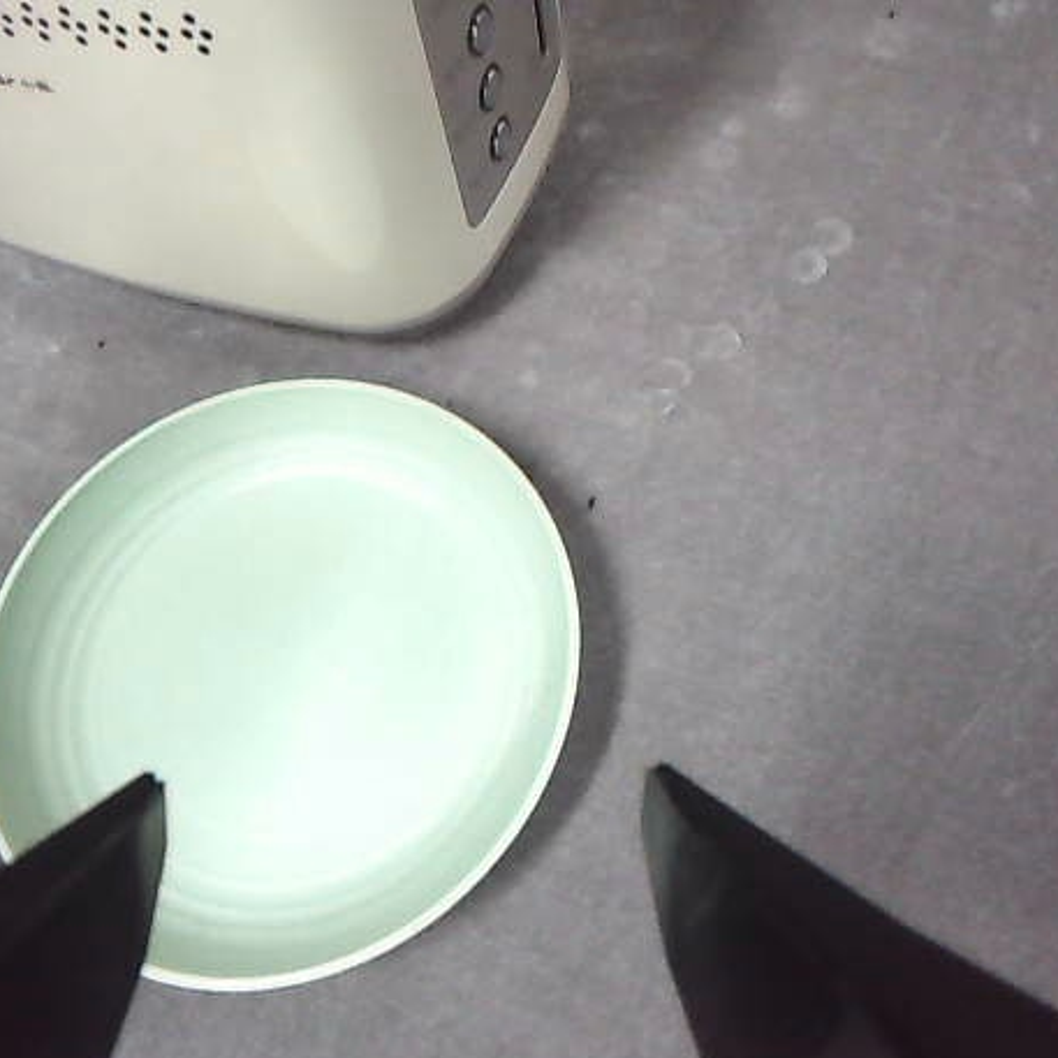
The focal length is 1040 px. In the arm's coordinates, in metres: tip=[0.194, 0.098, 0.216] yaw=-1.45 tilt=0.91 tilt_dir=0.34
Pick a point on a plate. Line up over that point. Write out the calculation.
Plate: pixel (295, 607)
Spot straight below the gripper: (593, 998)
Error right in the image ≈ -0.089 m
Error up in the image ≈ 0.123 m
Image right, in the arm's axes = (cos(yaw), sin(yaw)) = (cos(-1.45), sin(-1.45)) = (0.121, -0.993)
Image up, in the arm's axes = (-sin(yaw), cos(yaw)) = (0.993, 0.121)
Move = error right · image right + error up · image up = -0.089 · (0.121, -0.993) + 0.123 · (0.993, 0.121) = (0.111, 0.103) m
Target = tip + move = (0.194, 0.098) + (0.111, 0.103) = (0.305, 0.201) m
Length of the move = √(0.111² + 0.103²) = 0.151 m
Lined up already (within 0.02 m)? 0.151 ≥ 0.02, so no
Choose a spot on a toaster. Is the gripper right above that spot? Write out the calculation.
Toaster: pixel (325, 163)
Spot straight below the gripper: (593, 998)
Error right in the image ≈ -0.048 m
Error up in the image ≈ 0.214 m
Image right, in the arm's axes = (cos(yaw), sin(yaw)) = (cos(-1.45), sin(-1.45)) = (0.121, -0.993)
Image up, in the arm's axes = (-sin(yaw), cos(yaw)) = (0.993, 0.121)
Move = error right · image right + error up · image up = -0.048 · (0.121, -0.993) + 0.214 · (0.993, 0.121) = (0.207, 0.074) m
Target = tip + move = (0.194, 0.098) + (0.207, 0.074) = (0.401, 0.172) m
Length of the move = √(0.207² + 0.074²) = 0.220 m
Lined up (within 0.02 m)? 0.220 ≥ 0.02, so no
